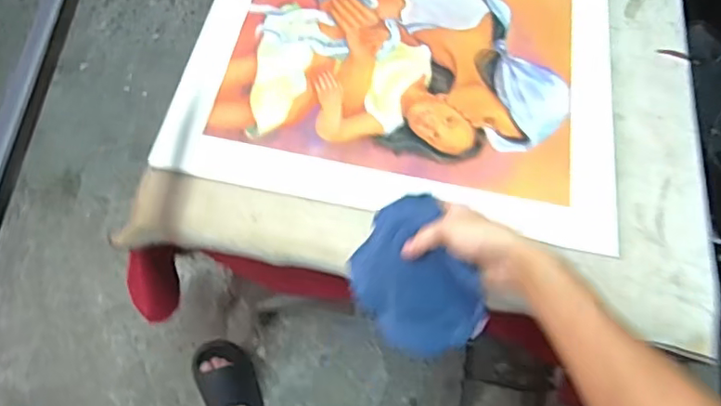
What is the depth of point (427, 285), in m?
0.529
